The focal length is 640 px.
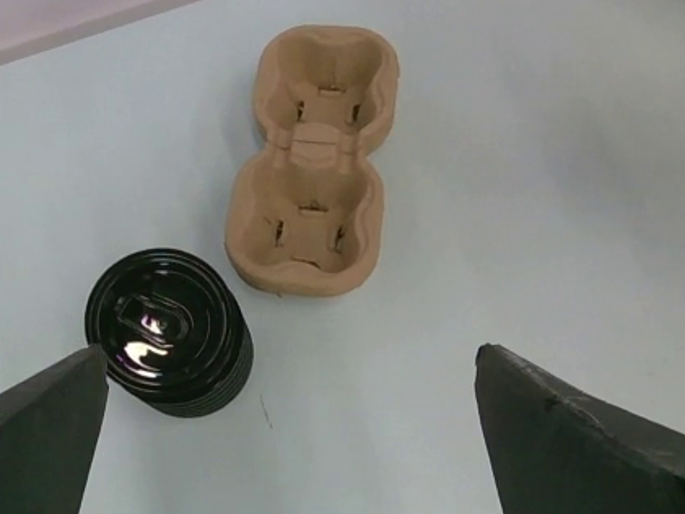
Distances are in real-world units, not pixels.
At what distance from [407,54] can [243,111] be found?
149 millimetres

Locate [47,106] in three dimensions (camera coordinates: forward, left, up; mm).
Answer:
(557, 265, 136)

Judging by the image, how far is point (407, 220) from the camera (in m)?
0.497

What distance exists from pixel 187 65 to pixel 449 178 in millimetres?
254

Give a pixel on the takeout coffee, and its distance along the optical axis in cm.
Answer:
(168, 331), 38.4 cm

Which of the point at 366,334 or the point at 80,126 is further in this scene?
the point at 80,126

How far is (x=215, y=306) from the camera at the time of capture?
38.7 cm

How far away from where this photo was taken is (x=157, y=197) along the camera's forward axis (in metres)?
0.515

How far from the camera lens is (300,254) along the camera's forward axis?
0.467 metres

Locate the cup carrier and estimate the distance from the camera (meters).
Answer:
[314,158], 0.451 meters

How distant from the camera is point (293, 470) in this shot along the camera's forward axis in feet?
1.403

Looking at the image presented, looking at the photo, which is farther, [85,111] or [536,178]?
[85,111]

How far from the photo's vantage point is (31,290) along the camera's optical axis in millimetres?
488

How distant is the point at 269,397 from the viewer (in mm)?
448

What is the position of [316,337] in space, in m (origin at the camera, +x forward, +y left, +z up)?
(0.464, 0.020, -0.059)

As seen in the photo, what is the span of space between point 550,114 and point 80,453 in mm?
484

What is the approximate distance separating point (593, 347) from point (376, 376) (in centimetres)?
15.2

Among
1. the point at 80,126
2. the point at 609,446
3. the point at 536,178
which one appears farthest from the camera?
the point at 80,126

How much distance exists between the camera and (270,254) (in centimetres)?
46.3
